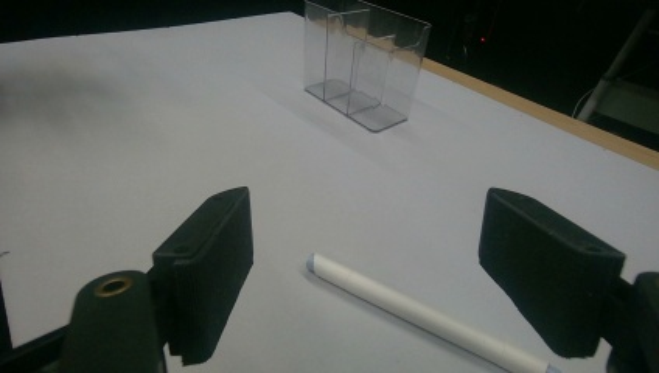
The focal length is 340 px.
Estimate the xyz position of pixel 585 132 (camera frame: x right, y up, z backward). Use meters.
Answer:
(0.326, 0.068, -0.427)

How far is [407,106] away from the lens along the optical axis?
369 millimetres

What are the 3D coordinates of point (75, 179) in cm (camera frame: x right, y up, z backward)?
(-20.0, 0.5, -26.5)

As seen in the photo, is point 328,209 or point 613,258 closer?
point 613,258

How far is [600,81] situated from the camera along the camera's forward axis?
1420 millimetres

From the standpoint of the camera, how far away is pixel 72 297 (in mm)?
190

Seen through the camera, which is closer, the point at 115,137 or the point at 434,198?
the point at 434,198

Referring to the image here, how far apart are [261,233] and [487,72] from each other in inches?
84.48

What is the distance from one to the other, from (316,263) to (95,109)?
0.301 m

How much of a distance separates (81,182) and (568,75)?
1.942 meters

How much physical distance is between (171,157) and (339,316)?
0.204 metres

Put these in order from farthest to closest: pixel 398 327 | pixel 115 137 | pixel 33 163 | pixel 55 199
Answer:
pixel 115 137 > pixel 33 163 > pixel 55 199 > pixel 398 327

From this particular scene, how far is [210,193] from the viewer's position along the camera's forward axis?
0.872 ft

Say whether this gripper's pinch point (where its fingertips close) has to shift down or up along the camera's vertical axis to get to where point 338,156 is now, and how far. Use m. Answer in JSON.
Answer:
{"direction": "up", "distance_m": 0.035}

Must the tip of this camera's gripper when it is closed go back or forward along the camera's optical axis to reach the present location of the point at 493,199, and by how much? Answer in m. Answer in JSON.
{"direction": "back", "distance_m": 0.023}

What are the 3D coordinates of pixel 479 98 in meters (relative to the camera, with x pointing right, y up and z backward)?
(0.201, 0.117, -0.450)

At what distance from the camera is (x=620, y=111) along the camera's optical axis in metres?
1.422

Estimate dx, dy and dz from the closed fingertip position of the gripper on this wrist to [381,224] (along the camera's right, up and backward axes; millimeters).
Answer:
(31, -22, -143)

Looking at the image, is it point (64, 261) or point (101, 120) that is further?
point (101, 120)

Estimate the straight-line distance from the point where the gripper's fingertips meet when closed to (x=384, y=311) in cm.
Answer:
11.3

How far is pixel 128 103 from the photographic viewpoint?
1.191 ft

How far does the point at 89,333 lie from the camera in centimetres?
5.0

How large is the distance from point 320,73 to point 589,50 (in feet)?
5.463

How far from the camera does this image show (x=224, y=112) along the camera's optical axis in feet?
1.199

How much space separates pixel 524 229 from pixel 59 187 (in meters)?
0.310

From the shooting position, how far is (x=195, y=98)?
0.384m

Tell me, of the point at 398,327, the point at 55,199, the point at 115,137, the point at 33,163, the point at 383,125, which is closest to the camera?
the point at 398,327
